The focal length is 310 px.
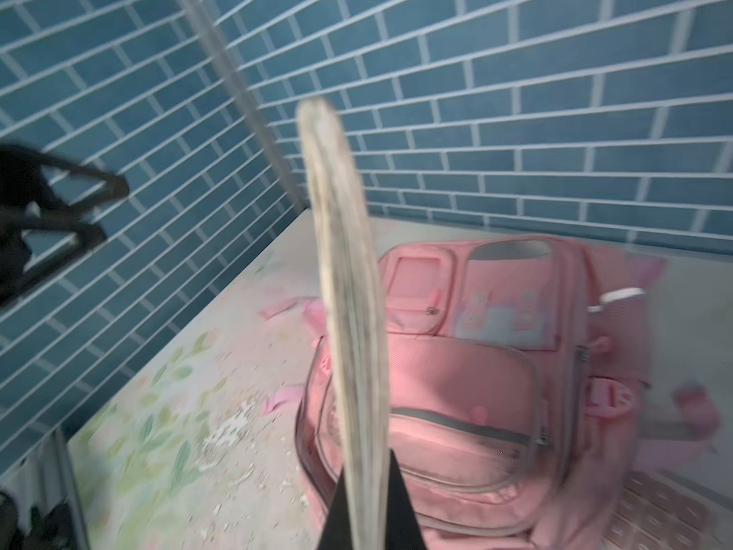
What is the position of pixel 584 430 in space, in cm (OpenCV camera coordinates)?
(19.1, 12.7, 26.5)

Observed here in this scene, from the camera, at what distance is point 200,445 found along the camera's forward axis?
471mm

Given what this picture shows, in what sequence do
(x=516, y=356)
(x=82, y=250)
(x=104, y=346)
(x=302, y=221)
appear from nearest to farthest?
1. (x=82, y=250)
2. (x=516, y=356)
3. (x=104, y=346)
4. (x=302, y=221)

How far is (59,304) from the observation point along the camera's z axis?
0.600 metres

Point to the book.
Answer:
(343, 286)

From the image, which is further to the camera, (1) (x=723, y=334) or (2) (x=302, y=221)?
(2) (x=302, y=221)

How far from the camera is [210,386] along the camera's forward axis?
1.807 feet

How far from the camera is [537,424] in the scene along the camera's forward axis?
26.9 cm

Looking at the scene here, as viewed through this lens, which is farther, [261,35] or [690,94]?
[261,35]

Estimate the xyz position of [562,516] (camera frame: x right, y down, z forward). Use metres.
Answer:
(0.152, 0.175, 0.232)

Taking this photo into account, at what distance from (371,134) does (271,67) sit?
10.38 inches

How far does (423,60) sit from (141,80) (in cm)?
56.6

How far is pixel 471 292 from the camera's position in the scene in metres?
0.409

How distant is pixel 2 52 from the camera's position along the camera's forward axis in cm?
50.6

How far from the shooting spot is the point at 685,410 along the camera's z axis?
29.4 cm

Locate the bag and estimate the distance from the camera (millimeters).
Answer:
[490, 371], 315 millimeters

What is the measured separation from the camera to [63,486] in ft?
1.689

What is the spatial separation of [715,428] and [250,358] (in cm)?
60.4

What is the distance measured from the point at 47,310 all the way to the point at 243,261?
1.295 ft
